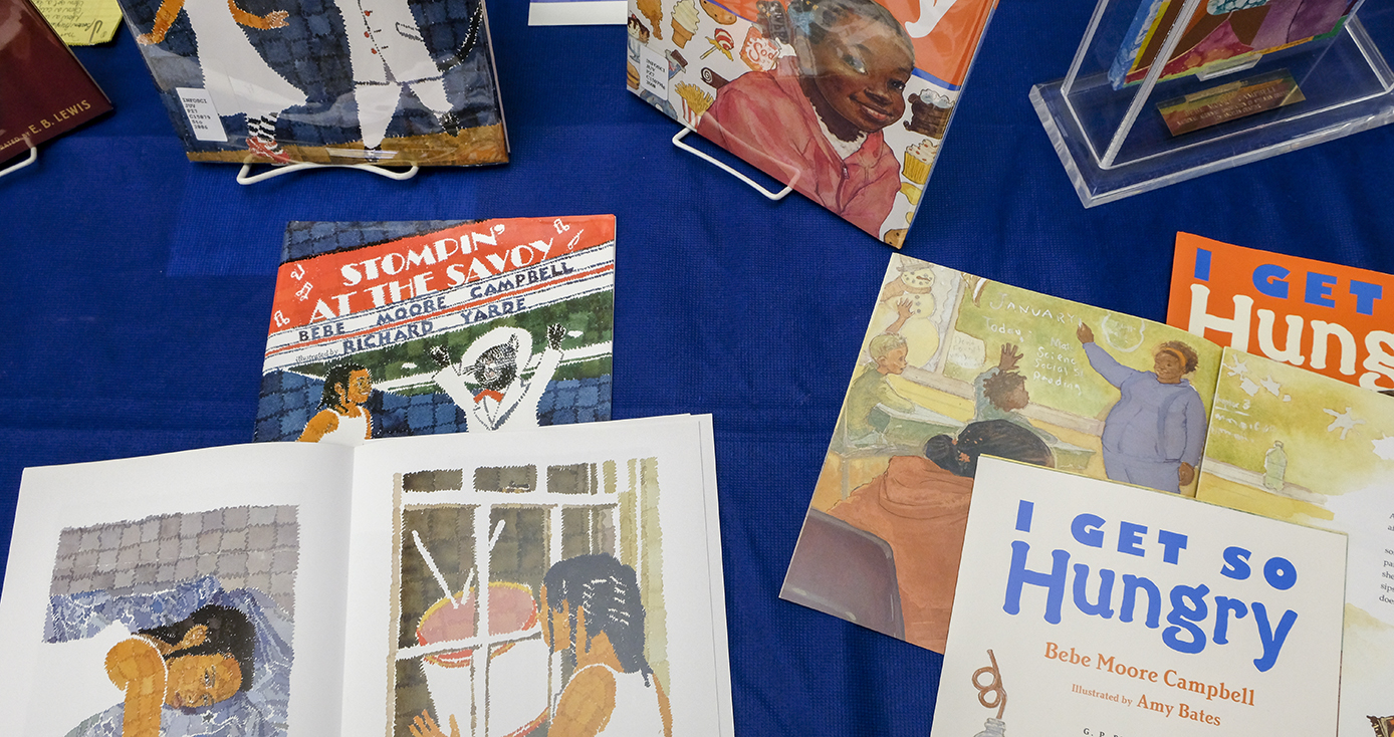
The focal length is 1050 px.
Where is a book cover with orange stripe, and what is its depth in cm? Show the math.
Position in the image: (438, 326)
Edges: (268, 351), (614, 304)
Size in the image = sqrt((614 - 268)^2 + (351 - 304)^2) = 349 px
Physical size: about 23.0 cm
Distance = focal length * physical size / size in the image = 1050 * 23.0 / 349 = 69.2 cm
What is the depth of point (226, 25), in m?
0.65
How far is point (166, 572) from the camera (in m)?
0.60
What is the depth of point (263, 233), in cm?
72.8
